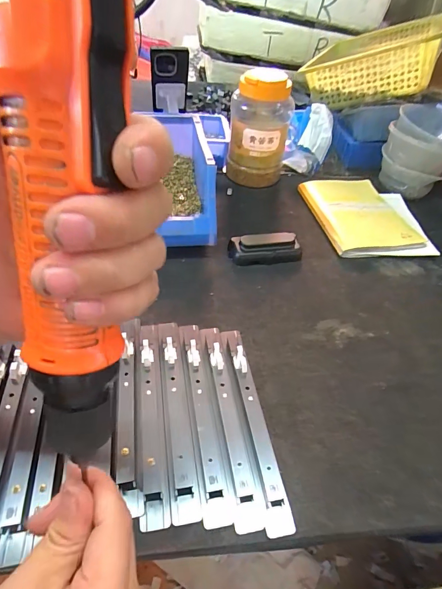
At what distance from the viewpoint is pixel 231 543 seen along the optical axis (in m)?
0.257

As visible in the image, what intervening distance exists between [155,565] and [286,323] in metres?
0.745

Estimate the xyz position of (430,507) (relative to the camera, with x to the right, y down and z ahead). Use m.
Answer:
(0.182, 0.185, 0.282)

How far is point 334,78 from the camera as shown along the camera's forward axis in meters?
0.701

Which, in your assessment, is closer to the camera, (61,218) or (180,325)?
(61,218)

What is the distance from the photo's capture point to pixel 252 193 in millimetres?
656

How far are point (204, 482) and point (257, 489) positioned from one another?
0.044 meters

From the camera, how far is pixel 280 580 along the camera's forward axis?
0.752 m

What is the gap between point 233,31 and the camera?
99.3 cm

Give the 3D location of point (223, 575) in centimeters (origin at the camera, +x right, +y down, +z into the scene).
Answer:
(0.7, 66.5, 76.8)

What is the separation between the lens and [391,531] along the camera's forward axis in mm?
269

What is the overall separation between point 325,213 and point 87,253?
536mm

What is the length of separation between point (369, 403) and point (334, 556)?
2.350 feet

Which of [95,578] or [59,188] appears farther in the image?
[95,578]

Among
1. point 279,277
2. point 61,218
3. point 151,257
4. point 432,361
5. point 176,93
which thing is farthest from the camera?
point 176,93

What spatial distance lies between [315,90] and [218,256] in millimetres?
487

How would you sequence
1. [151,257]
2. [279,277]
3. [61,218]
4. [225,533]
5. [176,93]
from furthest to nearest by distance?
[176,93], [279,277], [225,533], [151,257], [61,218]

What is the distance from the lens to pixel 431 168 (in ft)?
2.042

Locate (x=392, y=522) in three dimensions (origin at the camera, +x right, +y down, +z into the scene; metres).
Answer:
(0.144, 0.192, 0.273)

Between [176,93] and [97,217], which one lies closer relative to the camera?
[97,217]

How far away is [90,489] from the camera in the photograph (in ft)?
0.610

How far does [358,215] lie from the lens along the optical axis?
0.583m

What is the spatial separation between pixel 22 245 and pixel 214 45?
3.780 feet
